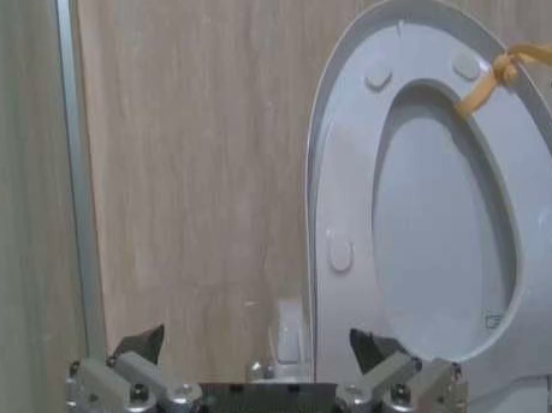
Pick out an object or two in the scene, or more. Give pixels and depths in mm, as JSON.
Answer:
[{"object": "yellow tag", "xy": [504, 75], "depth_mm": 578}, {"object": "toilet lid", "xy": [444, 222], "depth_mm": 617}]

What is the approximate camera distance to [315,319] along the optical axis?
1.737ft

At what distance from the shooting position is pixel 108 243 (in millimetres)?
832

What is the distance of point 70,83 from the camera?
30.28 inches

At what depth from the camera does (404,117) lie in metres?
0.607

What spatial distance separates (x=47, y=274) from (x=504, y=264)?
83.4 cm

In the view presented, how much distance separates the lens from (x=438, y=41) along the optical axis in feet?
1.973

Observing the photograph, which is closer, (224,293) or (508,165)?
(508,165)

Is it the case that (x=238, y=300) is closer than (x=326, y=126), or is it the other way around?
(x=326, y=126)

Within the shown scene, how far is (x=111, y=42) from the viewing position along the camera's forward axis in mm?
794

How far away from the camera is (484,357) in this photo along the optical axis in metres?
0.558

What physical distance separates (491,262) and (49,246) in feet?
2.655

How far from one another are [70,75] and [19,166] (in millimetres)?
181

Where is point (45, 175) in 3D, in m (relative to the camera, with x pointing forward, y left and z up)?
(0.767, 0.479, 0.047)

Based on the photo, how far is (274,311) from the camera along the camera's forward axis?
35.04 inches

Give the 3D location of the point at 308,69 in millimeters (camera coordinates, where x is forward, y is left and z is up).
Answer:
(848, -67, 220)

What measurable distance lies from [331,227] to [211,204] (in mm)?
383

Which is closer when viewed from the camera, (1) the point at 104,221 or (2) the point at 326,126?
(2) the point at 326,126
